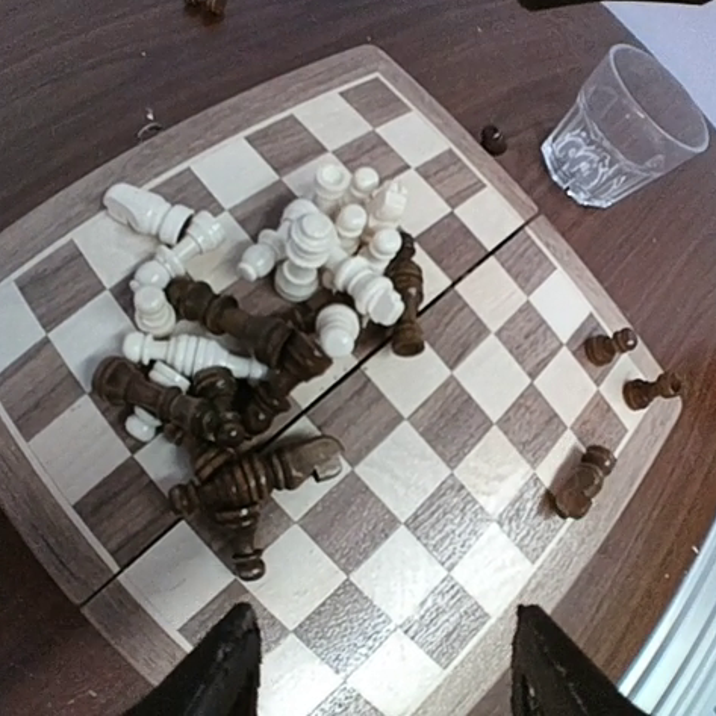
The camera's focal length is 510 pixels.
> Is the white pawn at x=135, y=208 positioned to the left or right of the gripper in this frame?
left
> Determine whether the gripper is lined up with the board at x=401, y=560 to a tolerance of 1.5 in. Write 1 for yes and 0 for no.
0
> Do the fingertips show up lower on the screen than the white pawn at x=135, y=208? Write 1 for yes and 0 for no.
1
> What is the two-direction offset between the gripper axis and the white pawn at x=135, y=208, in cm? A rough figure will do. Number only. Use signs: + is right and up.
-10, 7
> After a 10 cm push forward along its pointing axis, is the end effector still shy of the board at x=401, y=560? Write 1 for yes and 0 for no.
0
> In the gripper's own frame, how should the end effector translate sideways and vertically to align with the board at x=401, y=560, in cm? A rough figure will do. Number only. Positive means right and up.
1, -6
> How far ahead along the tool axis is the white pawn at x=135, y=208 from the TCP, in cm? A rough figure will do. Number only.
12
